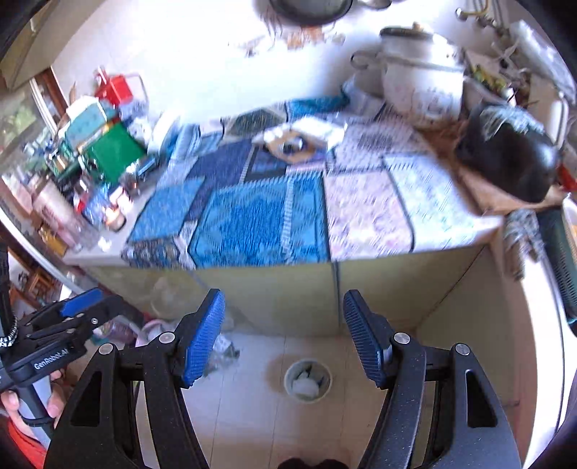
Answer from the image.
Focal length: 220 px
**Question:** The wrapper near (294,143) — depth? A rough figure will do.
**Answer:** It's about 47 cm away.

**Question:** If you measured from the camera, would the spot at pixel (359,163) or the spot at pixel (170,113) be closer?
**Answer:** The spot at pixel (359,163) is closer.

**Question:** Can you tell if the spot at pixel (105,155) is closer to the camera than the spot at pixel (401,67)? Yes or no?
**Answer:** no

